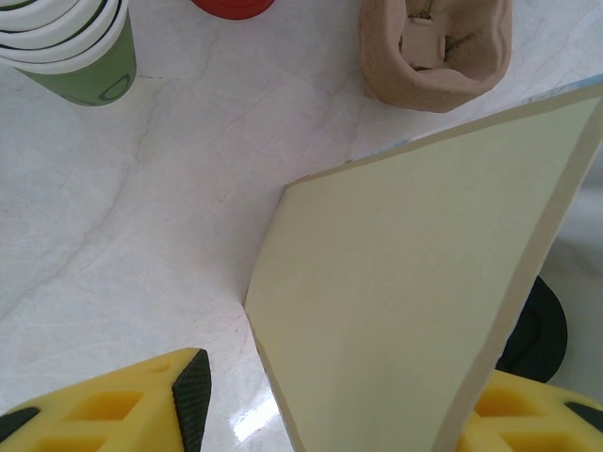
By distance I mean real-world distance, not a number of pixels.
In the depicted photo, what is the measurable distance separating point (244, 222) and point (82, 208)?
126 mm

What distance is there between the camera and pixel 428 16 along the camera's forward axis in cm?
30.2

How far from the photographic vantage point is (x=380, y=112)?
34.5cm

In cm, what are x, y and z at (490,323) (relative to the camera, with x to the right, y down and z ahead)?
(3.4, 1.7, 6.5)

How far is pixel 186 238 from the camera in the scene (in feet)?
0.992

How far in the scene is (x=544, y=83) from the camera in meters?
0.392

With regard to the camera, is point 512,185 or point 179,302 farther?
point 179,302

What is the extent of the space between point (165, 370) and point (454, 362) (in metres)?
0.058

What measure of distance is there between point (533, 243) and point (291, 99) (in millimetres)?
290

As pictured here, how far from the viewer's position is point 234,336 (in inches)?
12.26

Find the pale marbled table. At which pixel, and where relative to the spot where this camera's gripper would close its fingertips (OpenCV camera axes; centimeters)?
[142,217], offset (-12.3, -4.3, 20.2)

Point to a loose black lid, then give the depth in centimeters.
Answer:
(539, 330), 23.6 centimeters

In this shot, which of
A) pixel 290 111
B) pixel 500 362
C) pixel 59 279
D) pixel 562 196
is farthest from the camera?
pixel 290 111

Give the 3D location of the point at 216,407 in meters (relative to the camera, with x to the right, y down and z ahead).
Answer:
(-0.067, 0.151, 0.308)

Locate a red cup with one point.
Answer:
[234,8]

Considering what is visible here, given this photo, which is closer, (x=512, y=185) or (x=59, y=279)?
(x=512, y=185)

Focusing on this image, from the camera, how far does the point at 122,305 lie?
0.290 meters

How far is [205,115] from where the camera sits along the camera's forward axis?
1.007ft

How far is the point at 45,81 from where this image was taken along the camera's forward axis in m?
0.211

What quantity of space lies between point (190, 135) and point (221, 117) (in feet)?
0.099
